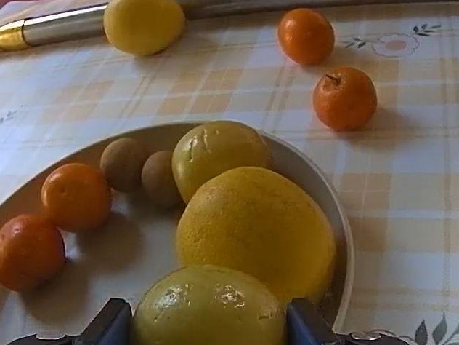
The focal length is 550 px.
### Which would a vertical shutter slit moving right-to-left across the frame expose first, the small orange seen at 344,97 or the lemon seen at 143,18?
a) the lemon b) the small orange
b

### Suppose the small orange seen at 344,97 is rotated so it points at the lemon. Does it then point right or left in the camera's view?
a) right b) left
b

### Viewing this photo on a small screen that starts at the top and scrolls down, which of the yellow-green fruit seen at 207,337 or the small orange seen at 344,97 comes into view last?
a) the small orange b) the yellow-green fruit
b

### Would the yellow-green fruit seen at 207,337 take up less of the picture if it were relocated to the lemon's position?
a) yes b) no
a

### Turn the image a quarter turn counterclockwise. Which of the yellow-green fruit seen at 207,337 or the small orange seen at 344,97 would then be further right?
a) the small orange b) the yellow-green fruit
b

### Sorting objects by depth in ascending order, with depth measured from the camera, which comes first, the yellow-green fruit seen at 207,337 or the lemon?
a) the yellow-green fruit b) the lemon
a

